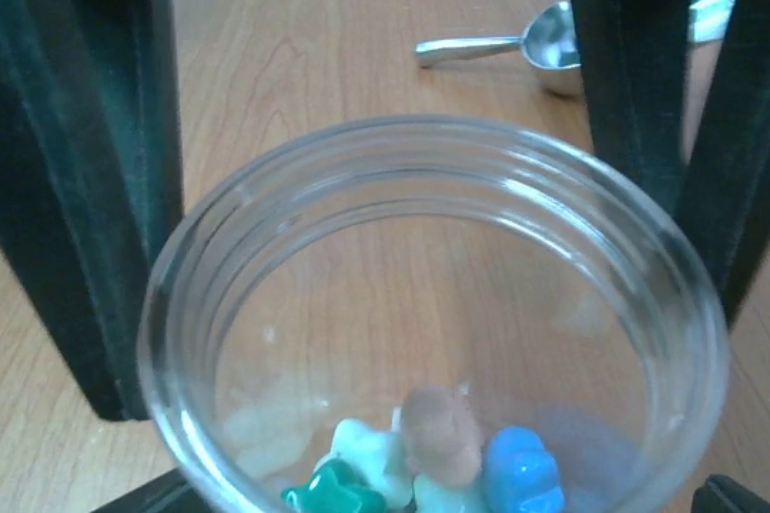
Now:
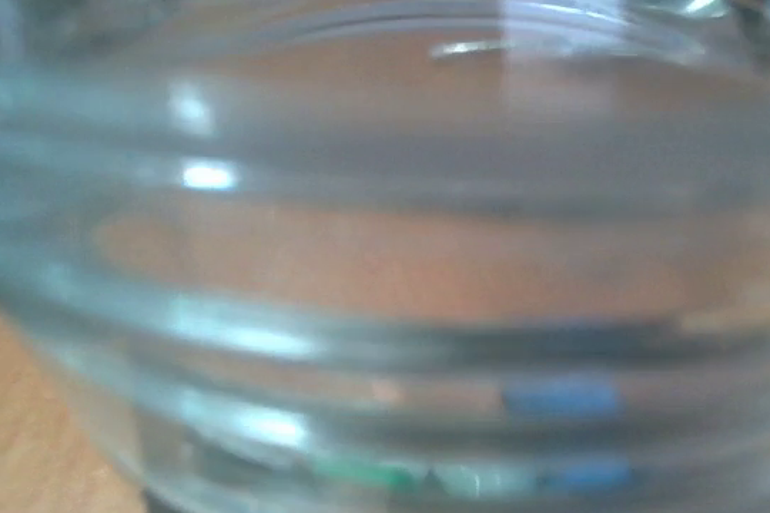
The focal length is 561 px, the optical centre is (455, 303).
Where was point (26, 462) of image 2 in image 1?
[11, 441]
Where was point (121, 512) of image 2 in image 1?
[91, 492]
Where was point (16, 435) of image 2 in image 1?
[2, 415]
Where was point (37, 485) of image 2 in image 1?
[21, 463]
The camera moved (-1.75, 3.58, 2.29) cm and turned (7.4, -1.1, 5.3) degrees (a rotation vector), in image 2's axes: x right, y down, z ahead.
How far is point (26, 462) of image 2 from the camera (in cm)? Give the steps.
Match in image 1: (11, 441)
Lens distortion: small
With the camera's turn undone = (11, 441) rotated by (-7.4, 1.1, -5.3) degrees = (27, 560)
Parallax in y = 560 − 462 = 98 px
Pixels from centre = 560 − 303 = 257 px
Depth = (focal length × move down − pixels from centre × move ahead) ÷ parallax = (561 × 3.58 − 257 × 2.29) ÷ 98 = (2008.38 − 588.53) ÷ 98 = 1419.85 ÷ 98 = 14.5 cm
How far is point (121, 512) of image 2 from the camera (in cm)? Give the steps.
Match in image 1: (91, 492)
Lens distortion: small
With the camera's turn undone = (91, 492) rotated by (-7.4, 1.1, -5.3) degrees = (109, 609)
Parallax in y = 609 − 512 = 97 px
Pixels from centre = 609 − 303 = 306 px
Depth = (focal length × move down − pixels from centre × move ahead) ÷ parallax = (561 × 3.58 − 306 × 2.29) ÷ 97 = (2008.38 − 700.74) ÷ 97 = 1307.64 ÷ 97 = 13.5 cm
